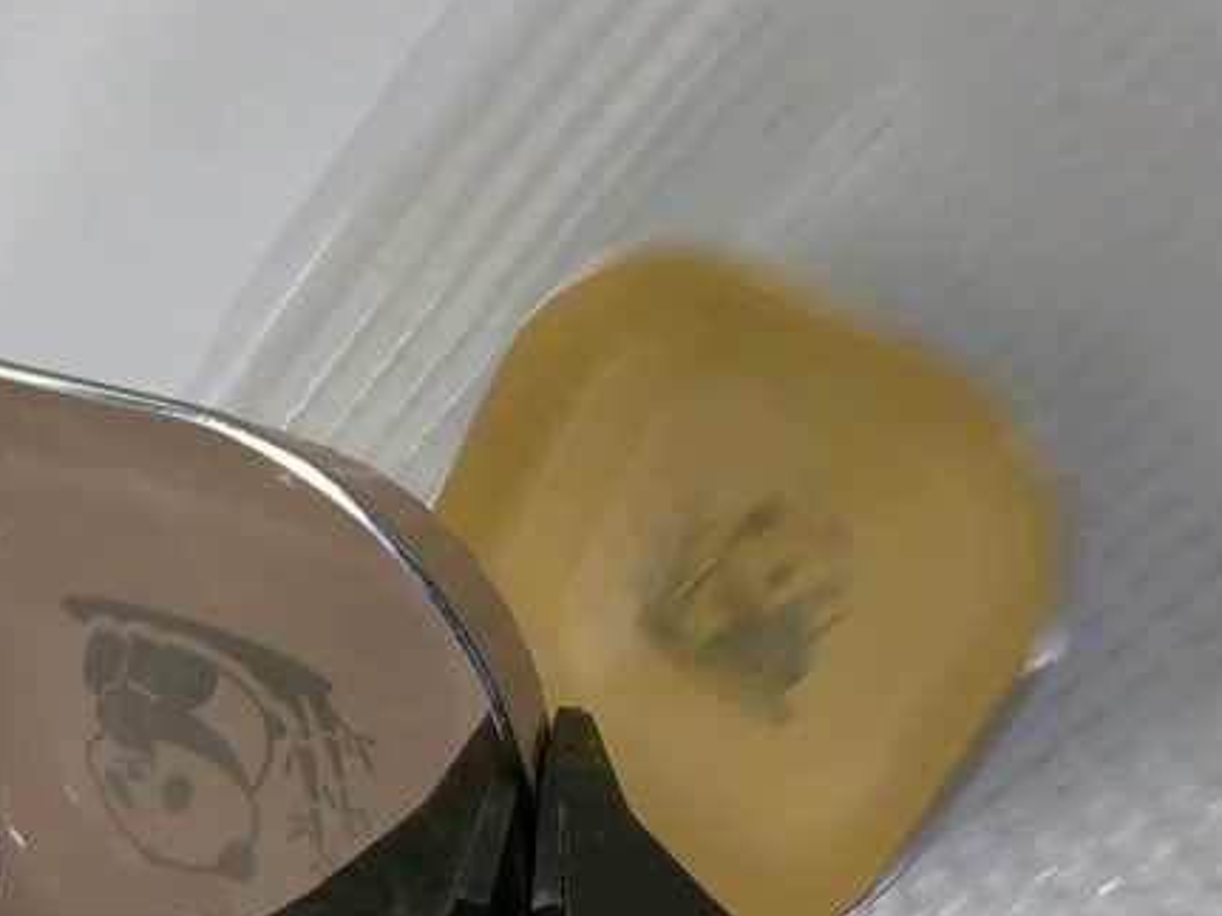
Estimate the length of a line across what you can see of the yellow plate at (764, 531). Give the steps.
Actual span ≈ 14.0 cm
Edge pixels: (489, 394), (976, 736)
Apparent span = √((976 - 489)² + (736 - 394)²) = 595 px
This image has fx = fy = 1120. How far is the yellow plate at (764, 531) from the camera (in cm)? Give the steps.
Depth = focal length × actual span / apparent span = 1120 × 14.0 / 595 = 26.4 cm
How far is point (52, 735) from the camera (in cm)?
19.5
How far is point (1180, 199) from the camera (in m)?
0.27
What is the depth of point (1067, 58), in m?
0.28
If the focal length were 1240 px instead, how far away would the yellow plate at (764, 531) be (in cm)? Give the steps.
Depth = focal length × actual span / apparent span = 1240 × 14.0 / 595 = 29.2 cm
